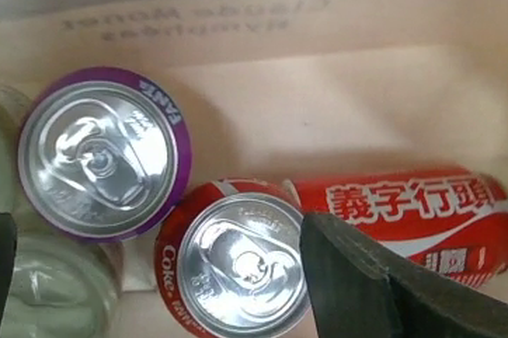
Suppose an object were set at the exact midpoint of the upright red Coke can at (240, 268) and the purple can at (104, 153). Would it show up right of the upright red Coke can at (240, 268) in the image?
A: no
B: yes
A: no
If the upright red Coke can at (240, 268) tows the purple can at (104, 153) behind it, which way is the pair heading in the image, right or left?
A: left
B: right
B: right
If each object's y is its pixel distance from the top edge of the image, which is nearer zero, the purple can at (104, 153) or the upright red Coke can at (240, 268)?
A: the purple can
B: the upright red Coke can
A: the purple can
